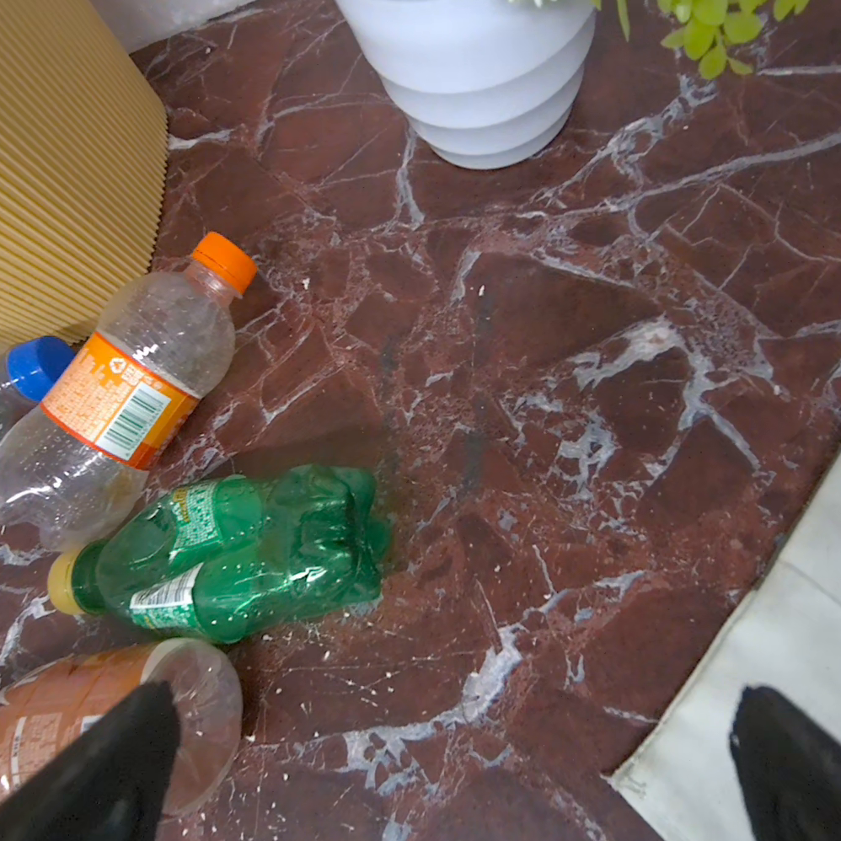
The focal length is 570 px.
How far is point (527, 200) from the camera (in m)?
0.31
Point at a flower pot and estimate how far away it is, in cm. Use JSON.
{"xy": [476, 61], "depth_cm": 23.6}
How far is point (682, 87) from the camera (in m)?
0.31
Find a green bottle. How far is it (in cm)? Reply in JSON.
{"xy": [240, 556], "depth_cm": 22.7}
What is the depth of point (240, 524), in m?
0.24
